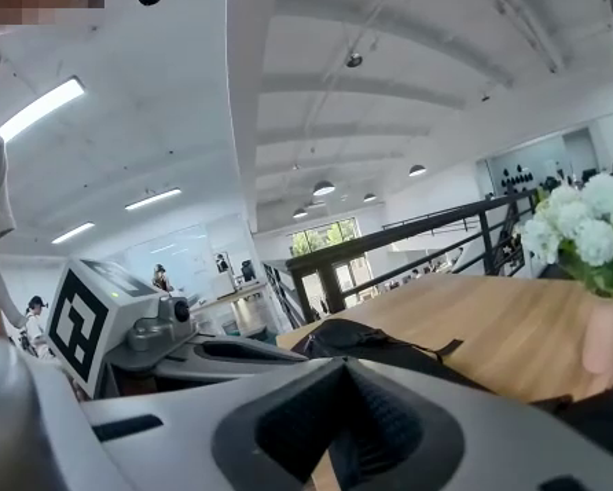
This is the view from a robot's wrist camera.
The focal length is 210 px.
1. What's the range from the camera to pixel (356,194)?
Approximately 6.28 m.
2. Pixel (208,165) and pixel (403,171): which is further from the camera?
Pixel (403,171).
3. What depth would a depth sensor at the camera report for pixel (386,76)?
Somewhere near 2.89 m.
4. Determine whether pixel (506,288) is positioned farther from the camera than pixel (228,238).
no
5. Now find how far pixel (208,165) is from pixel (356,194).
roughly 4.19 m
